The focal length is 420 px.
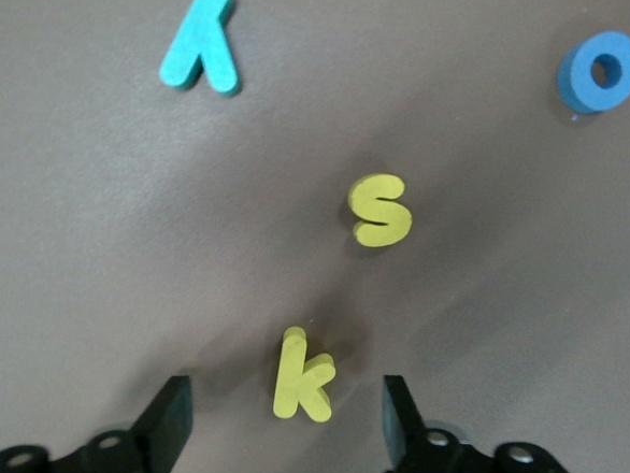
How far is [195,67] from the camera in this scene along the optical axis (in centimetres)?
13.0

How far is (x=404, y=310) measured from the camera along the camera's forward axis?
0.154 metres

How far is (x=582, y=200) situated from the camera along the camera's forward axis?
5.95 inches

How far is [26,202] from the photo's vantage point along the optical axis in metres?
0.138

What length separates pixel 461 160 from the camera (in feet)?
0.477

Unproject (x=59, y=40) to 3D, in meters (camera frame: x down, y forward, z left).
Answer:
(-0.062, 0.129, 0.080)

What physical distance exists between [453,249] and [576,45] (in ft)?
0.262

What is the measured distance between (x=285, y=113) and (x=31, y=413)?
0.143m

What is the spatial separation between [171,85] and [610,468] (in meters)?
0.225

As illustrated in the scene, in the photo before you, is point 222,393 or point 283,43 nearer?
point 283,43

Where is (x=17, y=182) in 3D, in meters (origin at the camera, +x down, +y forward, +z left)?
(-0.018, 0.136, 0.099)

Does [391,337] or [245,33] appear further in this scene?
[391,337]

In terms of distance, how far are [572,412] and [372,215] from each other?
0.118m

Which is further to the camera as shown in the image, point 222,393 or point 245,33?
point 222,393

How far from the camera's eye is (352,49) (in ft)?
0.446

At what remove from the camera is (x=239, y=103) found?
13.7cm

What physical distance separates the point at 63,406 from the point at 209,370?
0.055 m

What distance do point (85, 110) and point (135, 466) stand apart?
10.7 centimetres

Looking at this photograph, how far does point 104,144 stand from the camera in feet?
0.446

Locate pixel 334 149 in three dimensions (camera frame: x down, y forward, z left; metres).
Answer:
(-0.029, 0.142, -0.007)

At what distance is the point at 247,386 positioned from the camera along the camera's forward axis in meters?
0.156
